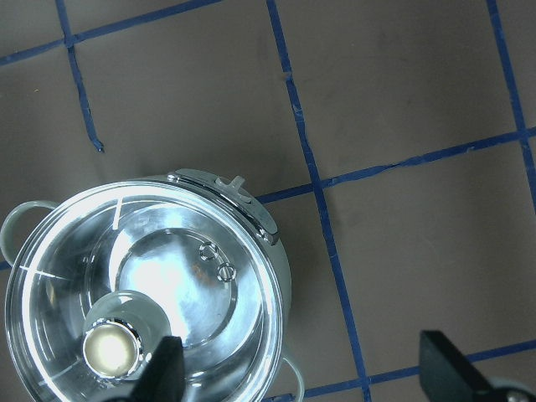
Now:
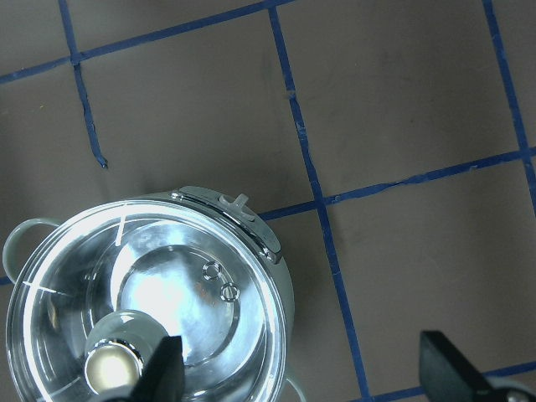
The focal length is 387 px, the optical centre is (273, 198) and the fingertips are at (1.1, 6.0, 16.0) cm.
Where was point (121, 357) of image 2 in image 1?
[118, 336]
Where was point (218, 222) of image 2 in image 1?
[214, 203]
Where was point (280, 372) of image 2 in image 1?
[277, 351]
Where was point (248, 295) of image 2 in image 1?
[245, 275]
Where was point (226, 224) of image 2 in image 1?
[223, 206]
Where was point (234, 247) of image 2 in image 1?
[231, 228]
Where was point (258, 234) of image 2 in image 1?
[255, 215]
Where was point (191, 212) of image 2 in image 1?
[187, 193]
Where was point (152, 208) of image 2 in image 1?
[148, 190]
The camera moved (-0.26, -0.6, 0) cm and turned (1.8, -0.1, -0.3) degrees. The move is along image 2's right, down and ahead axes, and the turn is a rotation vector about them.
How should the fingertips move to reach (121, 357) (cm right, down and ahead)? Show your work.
Same point in image 1: (118, 336)
Lens distortion: small
Corrected for the turn = (118, 336) rotated by (-1.8, 0.1, 0.3) degrees = (116, 349)
Parallax in y = 349 - 357 = -8 px, too small to triangulate
Estimated depth ~ 26.7 cm
Right of the camera = (x - centre x) * depth / focal length = (121 - 273) * 26.7 / 387 = -10.5 cm
Down from the camera = (y - centre y) * depth / focal length = (357 - 198) * 26.7 / 387 = 11.0 cm
Offset = (right, down, depth) - fingertips = (-10.5, 11.0, 26.7) - (1.1, 6.0, 16.0) = (-11.6, 5.0, 10.7) cm
Between the fingers? no
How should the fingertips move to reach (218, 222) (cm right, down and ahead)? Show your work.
Same point in image 1: (214, 203)
Lens distortion: small
Corrected for the turn = (214, 203) rotated by (-1.8, 0.1, 0.3) degrees = (215, 215)
Parallax in y = 215 - 222 = -7 px, too small to triangulate
Estimated depth ~ 33.6 cm
Right of the camera = (x - centre x) * depth / focal length = (218 - 273) * 33.6 / 387 = -4.8 cm
Down from the camera = (y - centre y) * depth / focal length = (222 - 198) * 33.6 / 387 = 2.1 cm
Offset = (right, down, depth) - fingertips = (-4.8, 2.1, 33.6) - (1.1, 6.0, 16.0) = (-5.9, -3.9, 17.6) cm
Between the fingers? no
